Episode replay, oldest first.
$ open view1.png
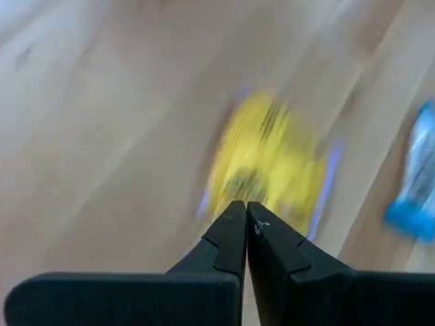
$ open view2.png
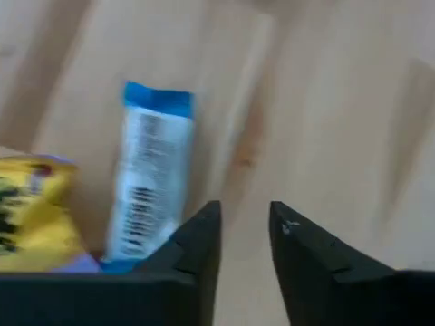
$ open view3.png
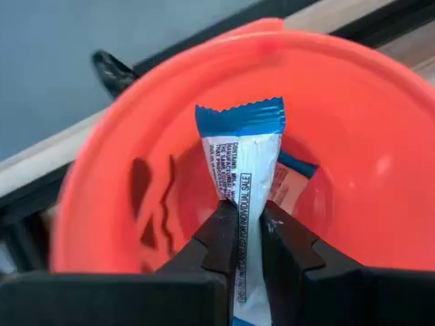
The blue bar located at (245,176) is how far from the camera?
9.5 centimetres
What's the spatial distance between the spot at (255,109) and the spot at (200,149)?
10.2 centimetres
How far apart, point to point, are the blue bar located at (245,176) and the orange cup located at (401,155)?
6.7 centimetres
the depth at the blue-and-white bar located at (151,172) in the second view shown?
13.3 centimetres
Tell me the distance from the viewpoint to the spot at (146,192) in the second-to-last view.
13.1 centimetres
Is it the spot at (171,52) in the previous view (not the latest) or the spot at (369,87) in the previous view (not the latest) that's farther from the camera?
the spot at (369,87) in the previous view (not the latest)
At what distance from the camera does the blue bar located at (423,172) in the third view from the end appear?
18.7 centimetres
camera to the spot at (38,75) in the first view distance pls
16.0 centimetres
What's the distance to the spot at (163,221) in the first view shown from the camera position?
15.7 centimetres
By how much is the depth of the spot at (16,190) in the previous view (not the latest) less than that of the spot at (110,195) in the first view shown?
4.1 centimetres
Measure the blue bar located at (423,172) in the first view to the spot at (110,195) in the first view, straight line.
19.3 centimetres
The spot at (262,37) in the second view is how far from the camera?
16.2 centimetres
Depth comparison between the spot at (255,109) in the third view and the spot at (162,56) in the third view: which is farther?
the spot at (162,56) in the third view
